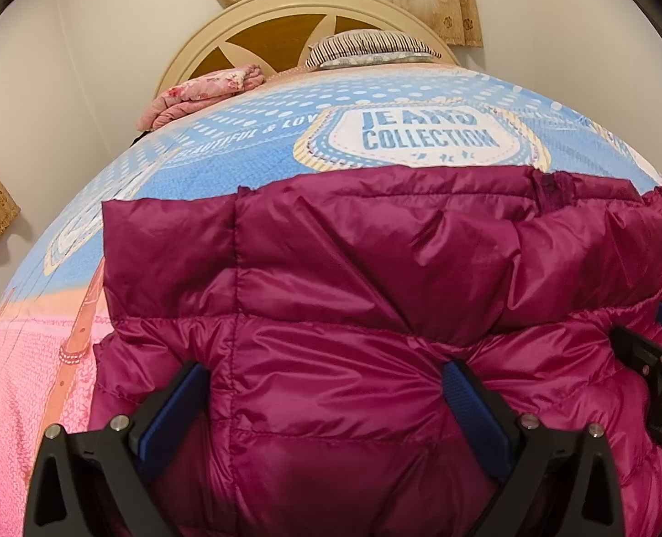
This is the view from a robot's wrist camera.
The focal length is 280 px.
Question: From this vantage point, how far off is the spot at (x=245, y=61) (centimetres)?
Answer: 115.9 cm, roughly.

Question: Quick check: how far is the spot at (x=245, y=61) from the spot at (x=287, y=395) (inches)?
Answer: Best guess: 65.1 in.

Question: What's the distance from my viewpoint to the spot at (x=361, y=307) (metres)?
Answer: 0.099 m, roughly.

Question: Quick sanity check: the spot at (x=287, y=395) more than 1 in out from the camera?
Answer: yes

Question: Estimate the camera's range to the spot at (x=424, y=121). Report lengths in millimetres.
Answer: The camera is 326 mm from the spot at (x=424, y=121).

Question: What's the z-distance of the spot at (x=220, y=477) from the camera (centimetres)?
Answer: I'd estimate 7.4 cm.

